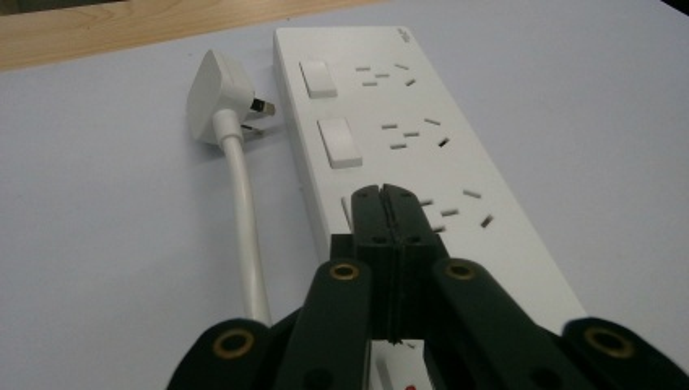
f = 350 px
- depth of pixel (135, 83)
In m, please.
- Estimated at 0.198 meters.
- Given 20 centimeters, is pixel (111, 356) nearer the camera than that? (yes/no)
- yes
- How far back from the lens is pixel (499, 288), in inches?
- Depth: 2.6 inches.
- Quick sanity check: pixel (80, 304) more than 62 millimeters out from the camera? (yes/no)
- yes
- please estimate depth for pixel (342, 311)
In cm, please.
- I'd say 6.1 centimeters.
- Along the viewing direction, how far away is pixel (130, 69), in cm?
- Roughly 20.4 centimeters from the viewpoint.
